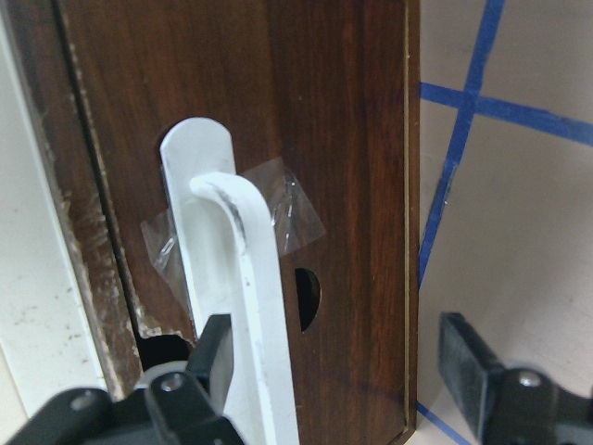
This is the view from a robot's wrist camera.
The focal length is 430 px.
the point at (x=445, y=301) camera range = 29 cm
the point at (x=201, y=256) camera range = 17 cm
the point at (x=389, y=144) camera range = 25 cm
the point at (x=35, y=262) camera range = 14 cm
the point at (x=94, y=195) camera range = 15 cm
the point at (x=526, y=76) camera range = 22 cm
estimated depth of the point at (x=415, y=229) = 29 cm
the point at (x=35, y=262) ↔ the point at (x=415, y=229) distance = 22 cm
